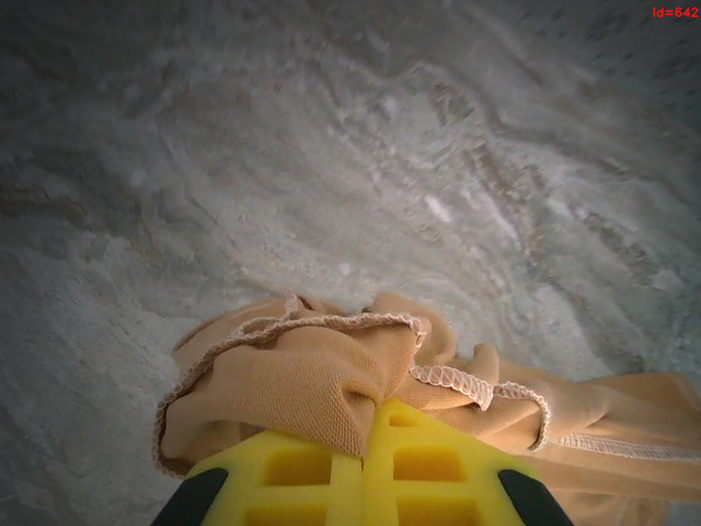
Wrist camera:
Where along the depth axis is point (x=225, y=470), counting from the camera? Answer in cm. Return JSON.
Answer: {"value_cm": 6.3}
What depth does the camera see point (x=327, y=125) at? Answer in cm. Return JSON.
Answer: {"value_cm": 39.0}
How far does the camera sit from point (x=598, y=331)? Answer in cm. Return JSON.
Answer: {"value_cm": 45.7}
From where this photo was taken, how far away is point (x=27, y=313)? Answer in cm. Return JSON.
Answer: {"value_cm": 28.6}
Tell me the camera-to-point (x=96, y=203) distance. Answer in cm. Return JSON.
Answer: {"value_cm": 31.2}
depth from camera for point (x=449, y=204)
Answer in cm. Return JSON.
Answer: {"value_cm": 42.0}
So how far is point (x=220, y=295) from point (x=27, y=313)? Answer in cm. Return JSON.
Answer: {"value_cm": 12.5}
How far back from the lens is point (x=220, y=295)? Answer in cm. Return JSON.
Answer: {"value_cm": 33.1}
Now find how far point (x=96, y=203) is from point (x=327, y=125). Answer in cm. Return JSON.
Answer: {"value_cm": 19.9}
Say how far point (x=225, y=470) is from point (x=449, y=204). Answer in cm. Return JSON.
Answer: {"value_cm": 38.4}
